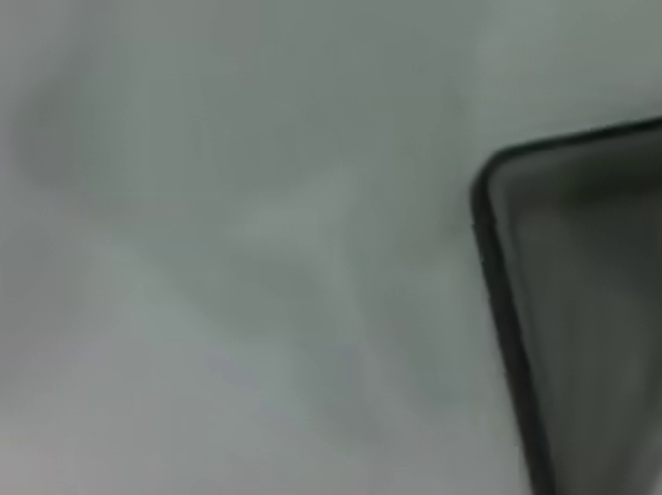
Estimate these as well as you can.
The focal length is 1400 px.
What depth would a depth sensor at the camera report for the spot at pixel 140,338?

The camera is separated from the spot at pixel 140,338 by 25.9 cm.

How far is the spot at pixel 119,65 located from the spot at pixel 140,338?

The straight-line distance between the spot at pixel 119,65 and the spot at pixel 140,338 is 5.1 cm.

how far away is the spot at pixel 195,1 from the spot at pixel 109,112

As the crow flies, the spot at pixel 109,112 to the spot at pixel 195,1 is 2.7 cm.

